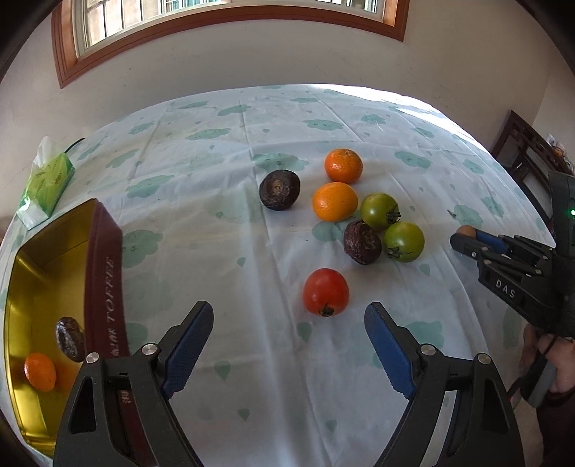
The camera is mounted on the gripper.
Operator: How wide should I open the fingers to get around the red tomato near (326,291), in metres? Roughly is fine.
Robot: I'd say 0.03 m.
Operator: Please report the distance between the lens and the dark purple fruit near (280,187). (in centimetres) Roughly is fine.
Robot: Close to 19 cm.
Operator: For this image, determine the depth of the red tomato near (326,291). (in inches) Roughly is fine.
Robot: Close to 5 in.
